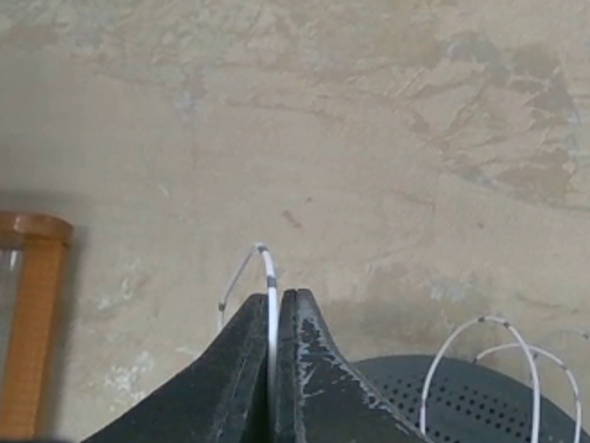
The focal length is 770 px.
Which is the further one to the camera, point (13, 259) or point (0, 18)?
point (0, 18)

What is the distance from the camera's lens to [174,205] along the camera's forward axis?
0.434m

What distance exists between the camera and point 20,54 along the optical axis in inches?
18.20

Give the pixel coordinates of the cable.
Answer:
[486,323]

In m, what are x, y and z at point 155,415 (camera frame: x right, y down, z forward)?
(-0.015, 0.021, 0.087)

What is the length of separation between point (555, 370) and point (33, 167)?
0.308 metres

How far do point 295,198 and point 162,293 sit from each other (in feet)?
0.292

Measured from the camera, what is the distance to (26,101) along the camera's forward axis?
0.453 m

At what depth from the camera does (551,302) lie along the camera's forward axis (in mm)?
415

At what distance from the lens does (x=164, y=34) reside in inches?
18.28

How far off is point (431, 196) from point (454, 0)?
12.9 cm

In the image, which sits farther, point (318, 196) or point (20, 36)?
point (20, 36)

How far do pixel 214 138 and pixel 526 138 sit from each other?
0.593ft

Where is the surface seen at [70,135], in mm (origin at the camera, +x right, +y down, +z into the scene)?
(-129, -50, 447)

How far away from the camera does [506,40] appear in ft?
1.507

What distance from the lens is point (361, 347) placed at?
411 mm

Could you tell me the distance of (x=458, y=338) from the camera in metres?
0.411
